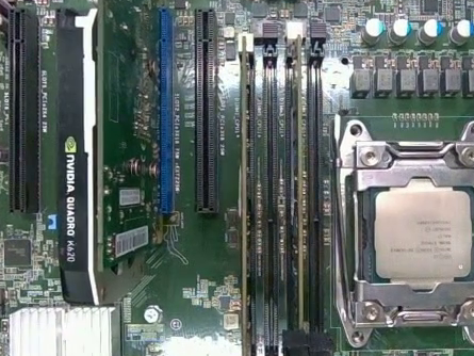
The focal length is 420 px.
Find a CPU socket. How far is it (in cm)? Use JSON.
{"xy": [420, 261], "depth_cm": 18.7}
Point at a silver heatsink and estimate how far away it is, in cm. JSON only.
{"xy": [64, 350], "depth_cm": 18.0}
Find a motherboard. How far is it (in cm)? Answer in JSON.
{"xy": [228, 139], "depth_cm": 19.2}
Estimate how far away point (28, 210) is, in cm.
18.6
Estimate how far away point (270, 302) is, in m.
0.189
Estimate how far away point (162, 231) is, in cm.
18.6
